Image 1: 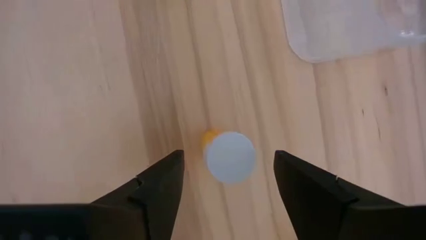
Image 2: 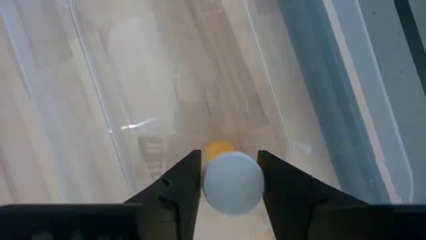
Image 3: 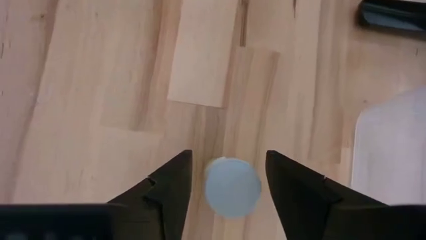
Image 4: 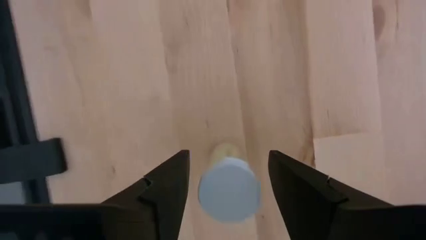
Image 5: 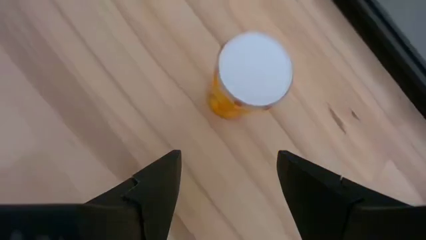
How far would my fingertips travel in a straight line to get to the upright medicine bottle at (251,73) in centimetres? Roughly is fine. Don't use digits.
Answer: Five centimetres
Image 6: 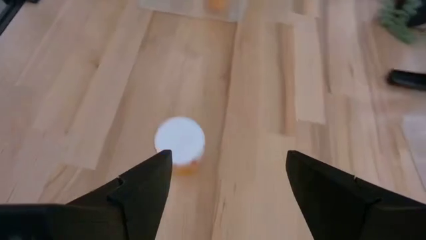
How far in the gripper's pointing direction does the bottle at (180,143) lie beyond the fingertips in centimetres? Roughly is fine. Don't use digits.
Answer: Eight centimetres
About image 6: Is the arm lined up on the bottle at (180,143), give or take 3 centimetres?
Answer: No
